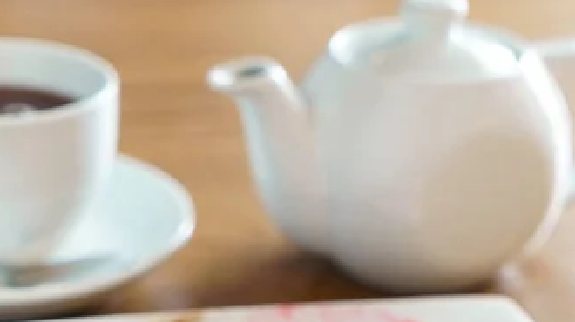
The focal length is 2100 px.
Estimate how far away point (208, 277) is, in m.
0.800
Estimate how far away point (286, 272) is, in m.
0.806
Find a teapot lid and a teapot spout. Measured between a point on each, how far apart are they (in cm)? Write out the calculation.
Teapot lid: at (429, 42), depth ≈ 75.2 cm
Teapot spout: at (276, 141), depth ≈ 77.2 cm
Gap in the image plane ≈ 6.4 cm
Depth gap = 77.2 − 75.2 = 2.0 cm
Straight-line distance = √(gap in the image plane² + depth gap²) = √(6.4² + 2.0²) = 6.7 cm
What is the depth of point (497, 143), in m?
0.748
